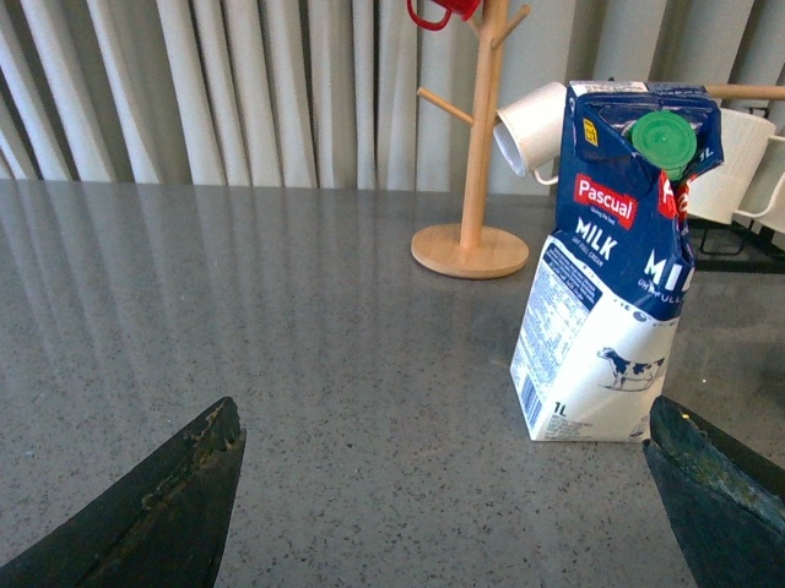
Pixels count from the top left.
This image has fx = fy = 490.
### Pick the item nearer the photo's right edge: the wooden mug tree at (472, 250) or the green cap at (664, 137)?
1) the green cap
2) the wooden mug tree
1

### Poking the green cap at (664, 137) so it moves toward the image's vertical centre line: left or right side?
1) right
2) left
1

### A robot must reject the incorrect claim about distance to the camera. Which does it reject: the green cap at (664, 137) is nearer or the wooden mug tree is nearer?
1) the green cap is nearer
2) the wooden mug tree is nearer
2

### Assuming the wooden mug tree and the green cap at (664, 137) were identical in real size, which would cover more pixels, the wooden mug tree or the green cap at (664, 137)?
1) the wooden mug tree
2) the green cap
2

